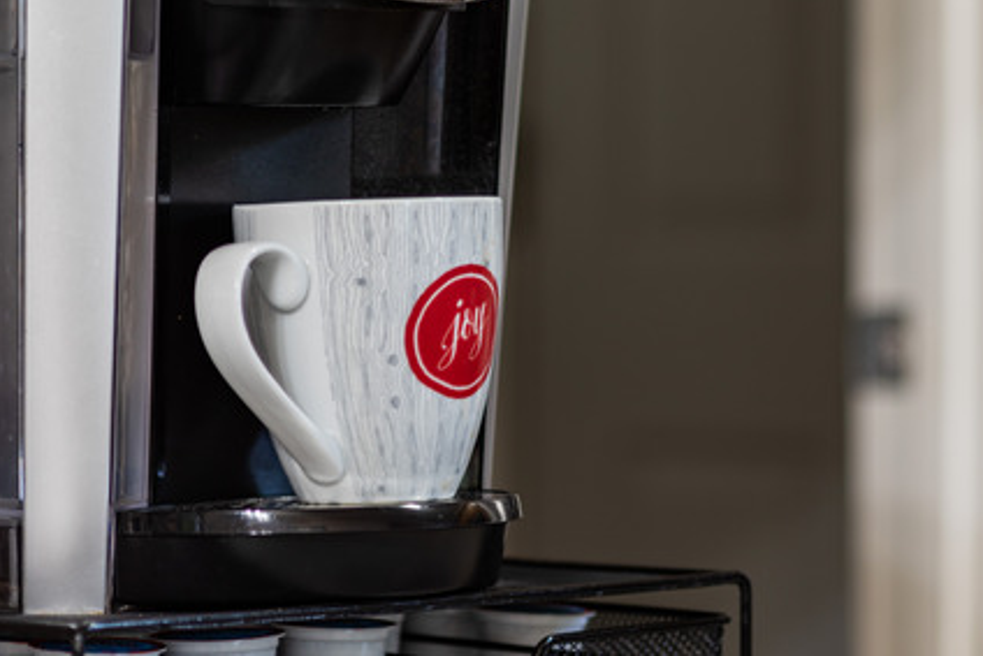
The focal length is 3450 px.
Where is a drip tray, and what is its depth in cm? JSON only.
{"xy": [307, 552], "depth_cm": 127.1}
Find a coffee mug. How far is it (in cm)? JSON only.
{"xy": [360, 337], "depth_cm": 129.5}
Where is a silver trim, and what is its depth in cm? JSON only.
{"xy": [52, 133], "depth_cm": 125.1}
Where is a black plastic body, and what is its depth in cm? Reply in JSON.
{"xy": [277, 114], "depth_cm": 134.4}
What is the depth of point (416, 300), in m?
1.307
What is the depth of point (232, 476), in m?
1.309
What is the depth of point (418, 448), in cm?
130.9
